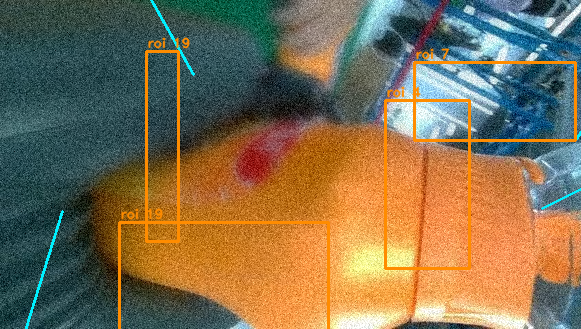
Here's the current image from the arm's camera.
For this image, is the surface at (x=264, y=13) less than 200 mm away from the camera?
no
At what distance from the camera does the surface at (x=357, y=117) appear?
967 mm
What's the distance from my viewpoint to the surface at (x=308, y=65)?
445 mm
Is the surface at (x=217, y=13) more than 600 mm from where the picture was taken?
no
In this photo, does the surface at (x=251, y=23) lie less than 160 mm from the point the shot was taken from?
no
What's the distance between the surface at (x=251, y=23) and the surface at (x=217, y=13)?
67 mm
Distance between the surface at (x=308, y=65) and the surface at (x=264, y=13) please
101 mm
